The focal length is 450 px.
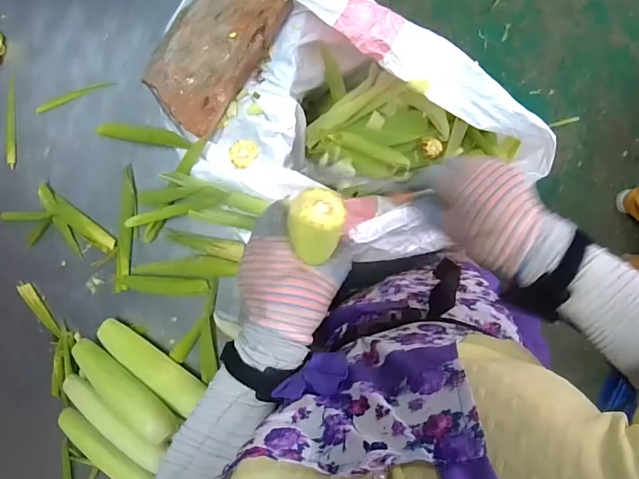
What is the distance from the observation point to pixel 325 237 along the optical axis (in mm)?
393

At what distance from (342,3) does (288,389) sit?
45.5 cm

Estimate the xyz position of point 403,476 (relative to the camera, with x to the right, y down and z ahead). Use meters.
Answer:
(0.048, 0.137, 0.229)

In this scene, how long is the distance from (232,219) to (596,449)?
19.81 inches

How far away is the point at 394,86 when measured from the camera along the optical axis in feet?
2.40

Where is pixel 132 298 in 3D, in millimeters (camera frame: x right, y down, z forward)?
(-285, 94, 640)

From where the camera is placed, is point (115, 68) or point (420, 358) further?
point (115, 68)

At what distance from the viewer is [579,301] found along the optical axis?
349 mm

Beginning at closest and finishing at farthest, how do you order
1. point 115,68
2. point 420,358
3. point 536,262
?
point 420,358 < point 536,262 < point 115,68

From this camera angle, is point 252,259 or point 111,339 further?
point 111,339

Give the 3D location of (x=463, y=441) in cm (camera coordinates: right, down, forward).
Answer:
(8.2, 11.6, 22.8)

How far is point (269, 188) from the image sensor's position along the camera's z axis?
0.58 metres

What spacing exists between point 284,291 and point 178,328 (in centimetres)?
30.6

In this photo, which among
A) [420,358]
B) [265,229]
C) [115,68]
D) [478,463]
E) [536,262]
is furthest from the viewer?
[115,68]

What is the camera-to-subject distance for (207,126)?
0.56 meters

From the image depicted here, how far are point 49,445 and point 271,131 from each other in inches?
28.44

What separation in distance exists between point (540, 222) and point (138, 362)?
1.795ft

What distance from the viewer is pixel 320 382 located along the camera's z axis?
336mm

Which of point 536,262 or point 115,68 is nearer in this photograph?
point 536,262

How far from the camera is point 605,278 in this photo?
1.108 ft

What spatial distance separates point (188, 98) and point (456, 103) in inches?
14.17

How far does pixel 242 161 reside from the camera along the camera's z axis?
580 millimetres

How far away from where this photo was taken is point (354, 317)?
1.643 ft
